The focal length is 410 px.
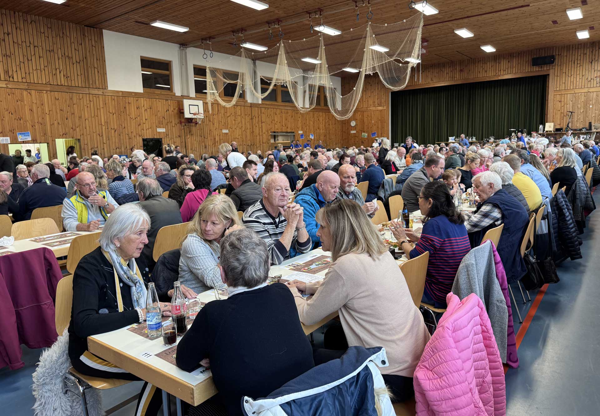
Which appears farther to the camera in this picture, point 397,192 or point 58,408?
point 397,192

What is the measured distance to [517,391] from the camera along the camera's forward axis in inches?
110

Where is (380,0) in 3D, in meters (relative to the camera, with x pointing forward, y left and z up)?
(10.41, -2.03, 5.24)

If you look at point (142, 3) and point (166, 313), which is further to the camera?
point (142, 3)

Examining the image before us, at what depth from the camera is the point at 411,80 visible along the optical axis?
68.3 feet

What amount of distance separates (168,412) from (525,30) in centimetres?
1615

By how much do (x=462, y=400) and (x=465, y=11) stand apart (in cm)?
1243

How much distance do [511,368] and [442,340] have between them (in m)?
1.94

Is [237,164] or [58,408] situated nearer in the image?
[58,408]

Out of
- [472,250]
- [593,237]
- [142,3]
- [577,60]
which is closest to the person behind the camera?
[472,250]

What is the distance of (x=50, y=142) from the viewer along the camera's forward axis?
38.8 ft

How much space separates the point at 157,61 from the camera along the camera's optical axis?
14.3m

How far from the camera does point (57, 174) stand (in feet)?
27.9

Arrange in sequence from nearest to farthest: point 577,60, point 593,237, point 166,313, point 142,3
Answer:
point 166,313 < point 593,237 < point 142,3 < point 577,60

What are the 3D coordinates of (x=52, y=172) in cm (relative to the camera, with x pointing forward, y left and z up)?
(859, 516, 74)

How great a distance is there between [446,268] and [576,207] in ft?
14.9

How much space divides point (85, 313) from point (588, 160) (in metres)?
10.9

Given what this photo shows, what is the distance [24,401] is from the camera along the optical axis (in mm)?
2777

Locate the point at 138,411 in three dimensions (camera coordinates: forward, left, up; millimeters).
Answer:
(1982, 777, -975)

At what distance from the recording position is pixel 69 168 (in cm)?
1040

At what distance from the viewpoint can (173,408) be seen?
269cm

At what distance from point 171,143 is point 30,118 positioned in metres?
4.41

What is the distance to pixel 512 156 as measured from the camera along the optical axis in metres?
5.50
